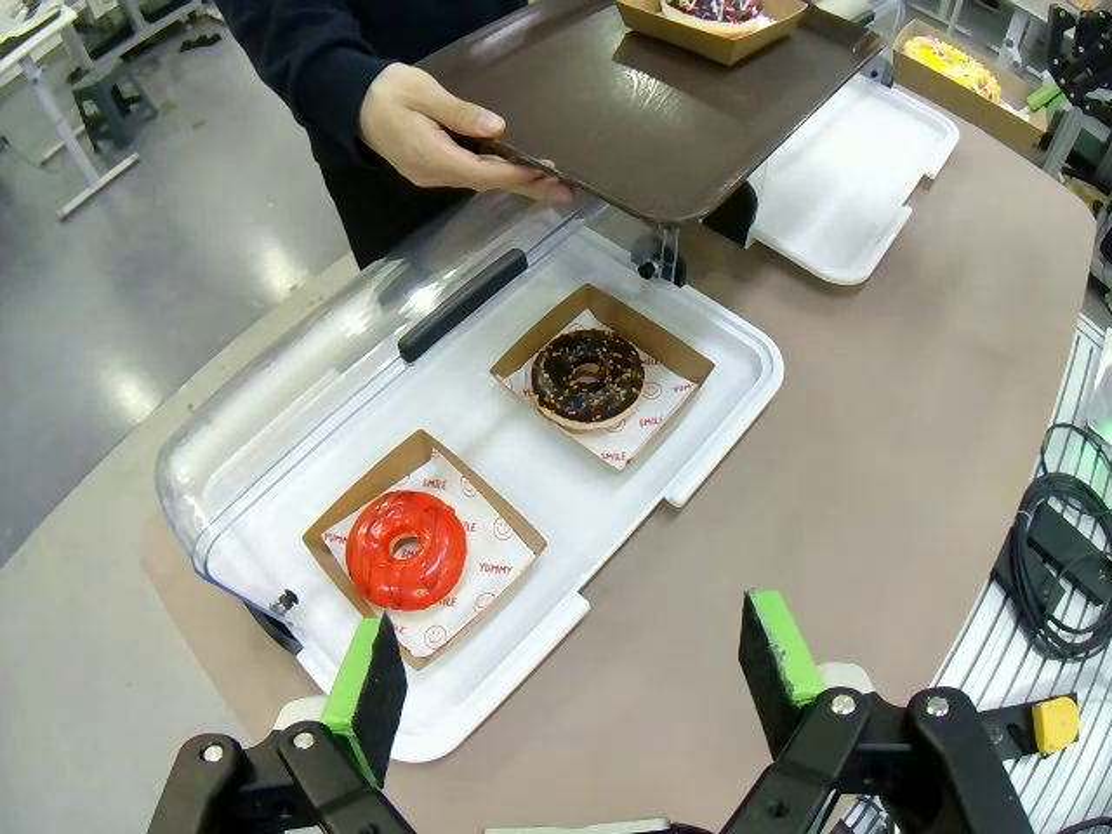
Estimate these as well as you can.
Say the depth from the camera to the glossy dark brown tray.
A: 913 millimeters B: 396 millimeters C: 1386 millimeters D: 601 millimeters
B: 396 millimeters
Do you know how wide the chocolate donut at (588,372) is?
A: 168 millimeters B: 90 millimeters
B: 90 millimeters
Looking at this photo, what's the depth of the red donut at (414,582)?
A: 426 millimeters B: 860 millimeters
A: 426 millimeters
